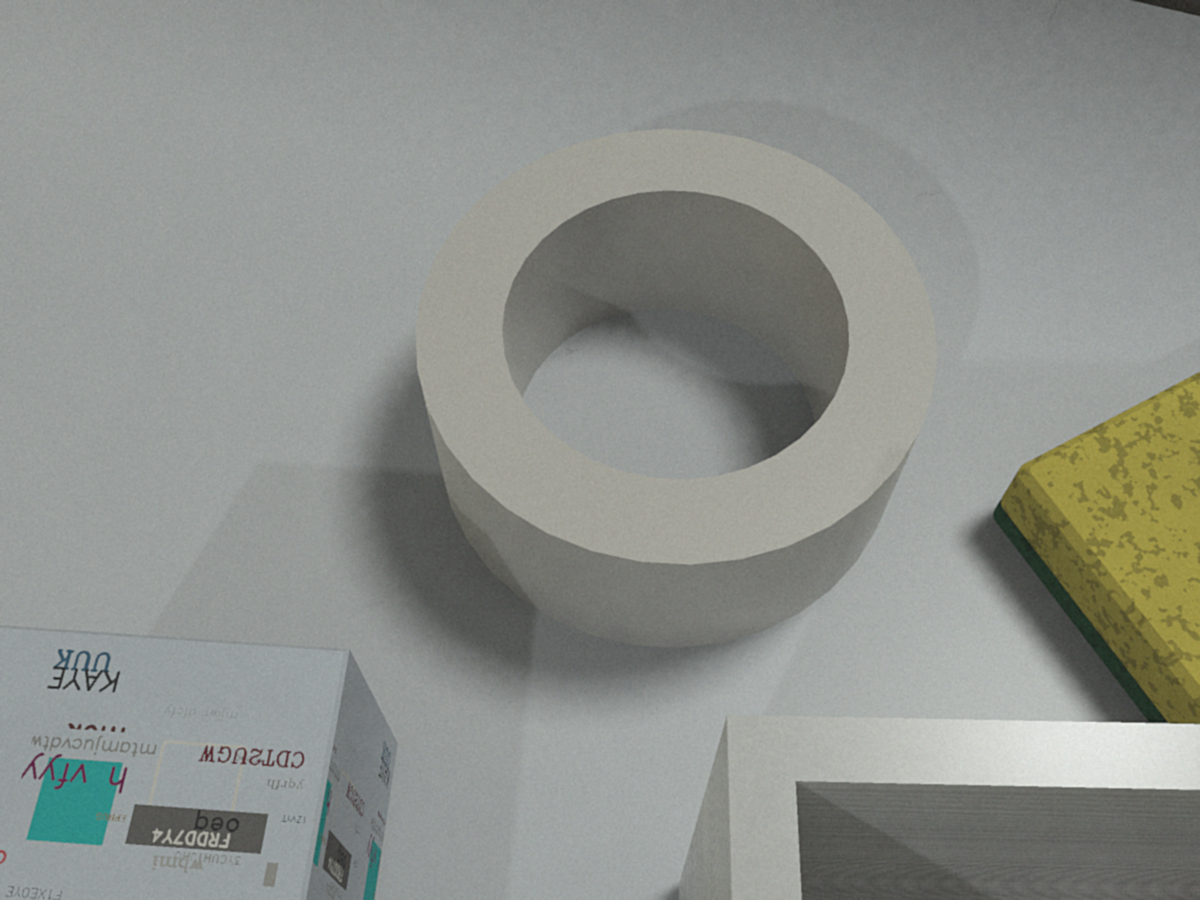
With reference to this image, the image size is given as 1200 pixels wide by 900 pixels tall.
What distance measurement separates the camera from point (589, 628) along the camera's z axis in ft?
0.961

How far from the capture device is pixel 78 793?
0.710 ft

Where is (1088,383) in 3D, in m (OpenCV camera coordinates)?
(0.126, -0.017, 0.329)

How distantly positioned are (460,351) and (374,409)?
0.057m

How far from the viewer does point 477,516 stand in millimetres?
280

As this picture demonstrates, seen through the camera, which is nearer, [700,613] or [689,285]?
[700,613]

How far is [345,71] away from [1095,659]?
0.868 feet

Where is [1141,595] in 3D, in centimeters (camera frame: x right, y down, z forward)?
(11.6, 3.1, 27.4)

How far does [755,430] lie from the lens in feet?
1.057

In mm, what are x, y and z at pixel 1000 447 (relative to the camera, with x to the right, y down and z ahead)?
(100, -1, 320)

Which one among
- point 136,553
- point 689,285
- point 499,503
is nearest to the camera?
point 499,503

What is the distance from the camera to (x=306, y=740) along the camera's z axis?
221 millimetres

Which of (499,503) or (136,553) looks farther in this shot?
(136,553)

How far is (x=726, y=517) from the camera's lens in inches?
10.13

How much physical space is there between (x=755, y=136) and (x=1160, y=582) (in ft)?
0.556

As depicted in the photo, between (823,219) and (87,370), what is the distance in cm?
19.1

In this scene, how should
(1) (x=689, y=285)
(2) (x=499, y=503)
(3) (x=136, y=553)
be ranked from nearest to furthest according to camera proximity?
(2) (x=499, y=503), (3) (x=136, y=553), (1) (x=689, y=285)

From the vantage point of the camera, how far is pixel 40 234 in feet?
1.157

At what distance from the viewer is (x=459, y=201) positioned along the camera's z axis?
0.358m

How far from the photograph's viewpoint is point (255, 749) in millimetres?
220

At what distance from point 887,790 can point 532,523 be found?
0.110 meters

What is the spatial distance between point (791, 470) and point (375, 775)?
0.346 ft

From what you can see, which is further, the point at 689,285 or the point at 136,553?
the point at 689,285
